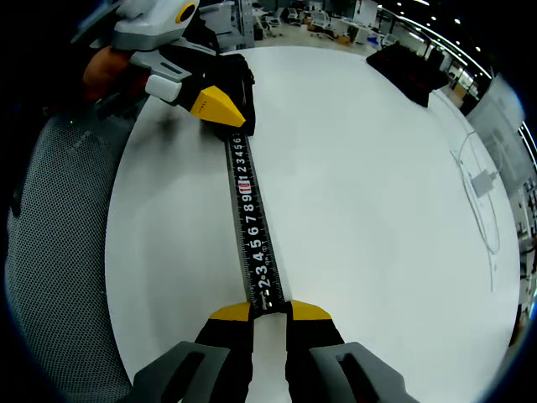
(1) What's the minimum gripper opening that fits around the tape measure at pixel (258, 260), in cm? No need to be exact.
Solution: 2 centimeters
